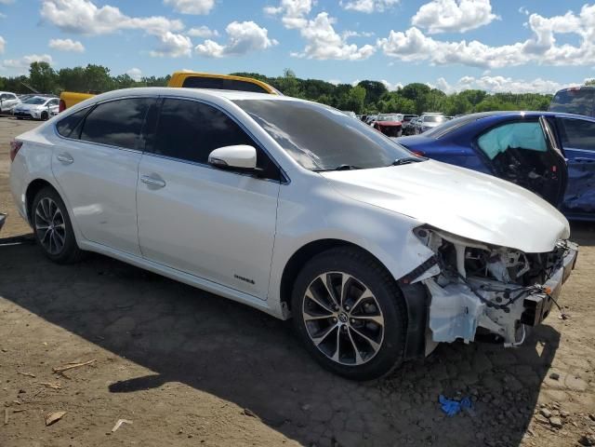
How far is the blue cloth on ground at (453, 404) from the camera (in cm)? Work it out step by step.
Opposite edges: (438, 403), (472, 405)
Actual size ≈ 18.4 cm
Apparent size = √((472 − 438)² + (405 − 403)²) = 34 px
Focal length ≈ 540 px
Distance from the camera = focal length × actual size / apparent size = 540 × 18.4 / 34 = 292.2 cm
